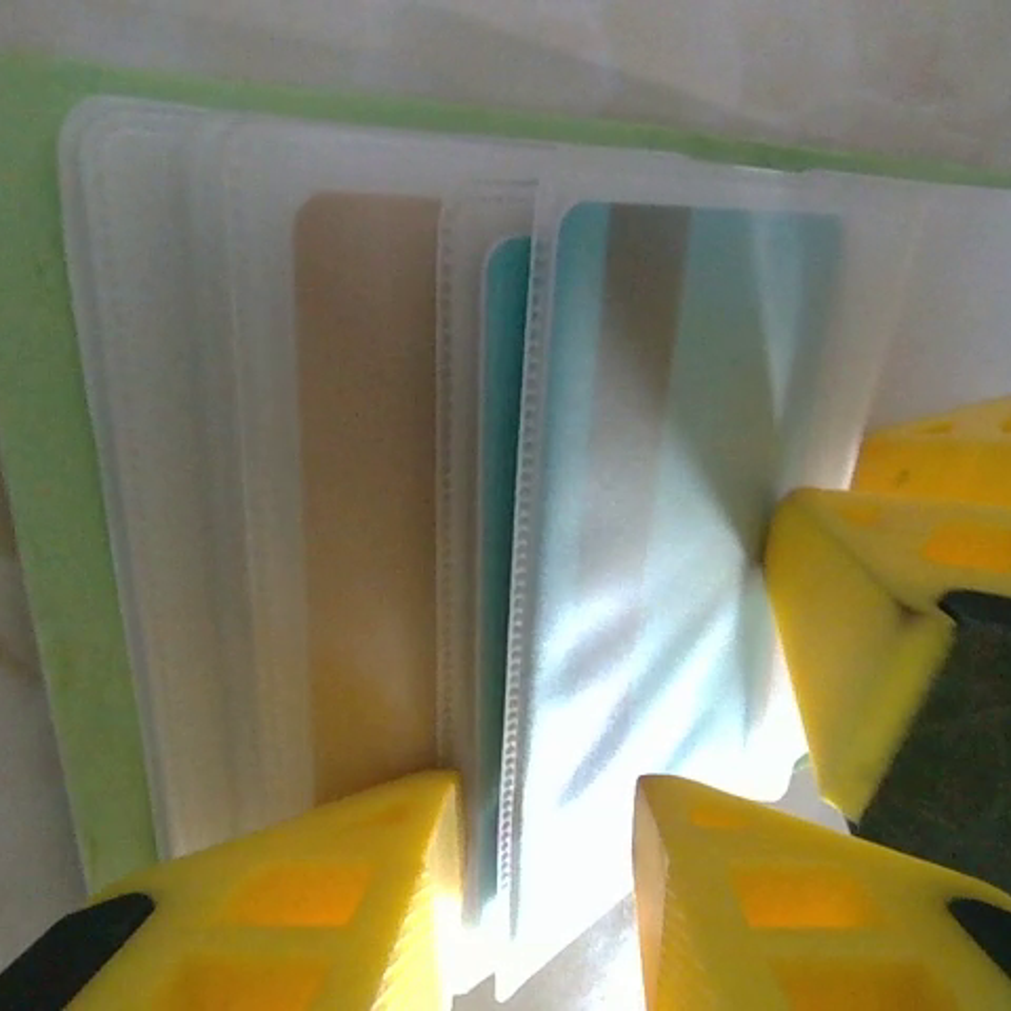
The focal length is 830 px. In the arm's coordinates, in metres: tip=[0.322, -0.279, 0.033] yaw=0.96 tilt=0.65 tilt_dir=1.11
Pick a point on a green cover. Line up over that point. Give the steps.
Green cover: pixel (5, 110)
Spot straight below the gripper: (521, 789)
Offset right in the picture ~ -0.038 m
Offset up in the picture ~ 0.071 m
Picture right, in the arm's axes = (cos(yaw), sin(yaw)) = (cos(0.96), sin(0.96)) = (0.574, 0.819)
Picture up, in the arm's axes = (-sin(yaw), cos(yaw)) = (-0.819, 0.574)
Move = offset right * picture right + offset up * picture up = -0.038 * (0.574, 0.819) + 0.071 * (-0.819, 0.574) = (-0.080, 0.010) m
Target = tip + move = (0.322, -0.279) + (-0.080, 0.010) = (0.242, -0.269) m
Length of the move = sqrt((-0.080)**2 + 0.010**2) = 0.081 m
Already lined up (within 0.02 m)? 0.081 >= 0.02, so no
